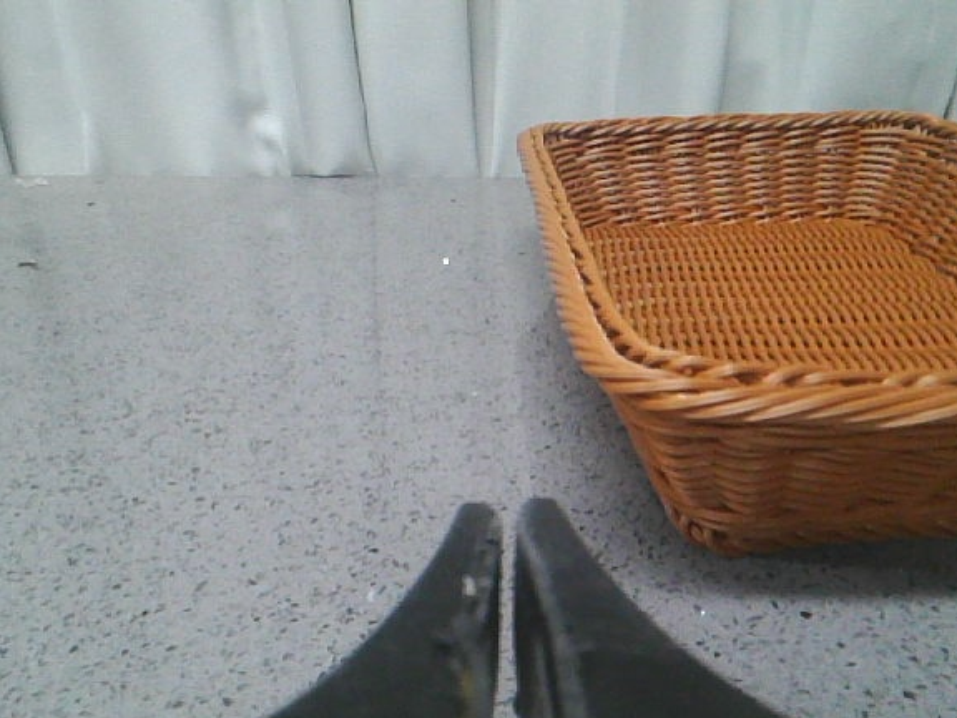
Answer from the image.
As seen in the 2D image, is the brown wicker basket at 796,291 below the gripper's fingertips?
No.
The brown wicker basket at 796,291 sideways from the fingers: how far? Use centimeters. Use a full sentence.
Measured sideways from the fingers, the position of the brown wicker basket at 796,291 is 13.9 centimeters to the right.
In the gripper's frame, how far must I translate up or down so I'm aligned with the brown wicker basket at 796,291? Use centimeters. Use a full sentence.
The gripper's vertical error to the brown wicker basket at 796,291, expressed in its own frame, is 2.9 centimeters down.
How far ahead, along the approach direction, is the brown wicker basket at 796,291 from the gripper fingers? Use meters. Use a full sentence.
The approach depth from the fingertips to the brown wicker basket at 796,291 is about 0.269 meters.
